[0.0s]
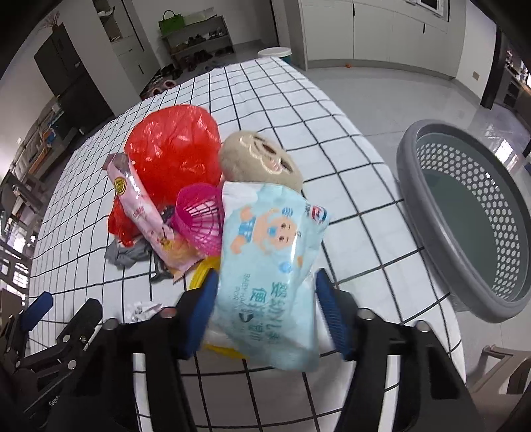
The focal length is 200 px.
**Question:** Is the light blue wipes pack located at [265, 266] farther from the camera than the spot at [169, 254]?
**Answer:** nope

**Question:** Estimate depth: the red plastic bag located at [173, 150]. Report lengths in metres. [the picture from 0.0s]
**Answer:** 0.148

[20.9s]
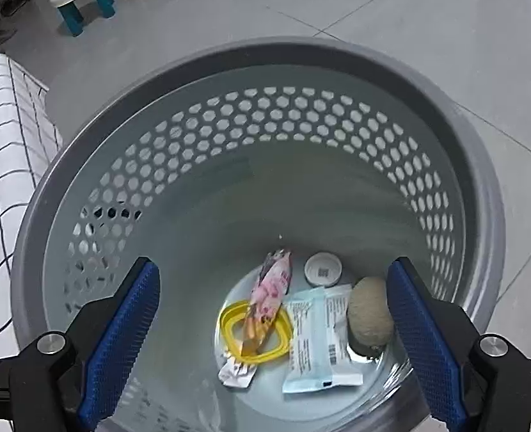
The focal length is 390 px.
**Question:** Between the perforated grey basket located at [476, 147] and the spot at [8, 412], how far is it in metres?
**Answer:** 0.197

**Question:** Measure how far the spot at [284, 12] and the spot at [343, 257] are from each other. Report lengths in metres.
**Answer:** 0.923

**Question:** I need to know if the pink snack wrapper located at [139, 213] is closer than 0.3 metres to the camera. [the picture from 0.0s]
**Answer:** yep

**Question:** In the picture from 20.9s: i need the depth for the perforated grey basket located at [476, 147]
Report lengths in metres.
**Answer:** 0.163

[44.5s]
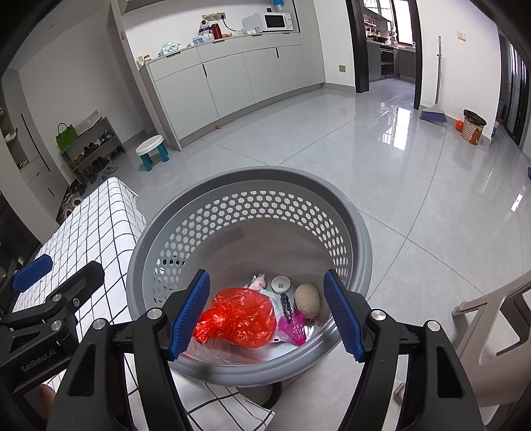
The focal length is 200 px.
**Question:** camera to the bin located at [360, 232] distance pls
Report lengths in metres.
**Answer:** 0.174

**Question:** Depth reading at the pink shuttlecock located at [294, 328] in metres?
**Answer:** 0.333

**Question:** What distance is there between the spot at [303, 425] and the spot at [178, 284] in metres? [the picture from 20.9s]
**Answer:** 0.182

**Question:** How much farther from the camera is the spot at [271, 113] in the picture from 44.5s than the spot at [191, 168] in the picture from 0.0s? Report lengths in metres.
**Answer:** 1.508

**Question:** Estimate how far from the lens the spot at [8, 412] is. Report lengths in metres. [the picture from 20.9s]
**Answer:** 0.063

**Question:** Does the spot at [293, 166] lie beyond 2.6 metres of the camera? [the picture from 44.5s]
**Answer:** nope

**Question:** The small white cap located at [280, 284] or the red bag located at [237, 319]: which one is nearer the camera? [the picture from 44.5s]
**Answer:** red bag

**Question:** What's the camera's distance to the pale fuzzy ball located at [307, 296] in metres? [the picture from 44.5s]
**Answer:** 0.338

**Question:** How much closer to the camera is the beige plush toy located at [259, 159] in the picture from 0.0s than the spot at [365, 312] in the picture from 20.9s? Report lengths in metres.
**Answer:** 0.198

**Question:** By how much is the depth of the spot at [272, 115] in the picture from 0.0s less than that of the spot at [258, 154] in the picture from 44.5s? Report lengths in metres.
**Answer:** 0.963

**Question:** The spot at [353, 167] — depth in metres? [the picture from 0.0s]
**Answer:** 0.178

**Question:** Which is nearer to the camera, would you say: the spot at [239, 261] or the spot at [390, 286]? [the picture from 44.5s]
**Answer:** spot at [239, 261]

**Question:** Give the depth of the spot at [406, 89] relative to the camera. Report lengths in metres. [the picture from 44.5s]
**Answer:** 2.123

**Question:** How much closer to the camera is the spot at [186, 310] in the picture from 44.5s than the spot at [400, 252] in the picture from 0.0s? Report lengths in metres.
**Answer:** 0.055

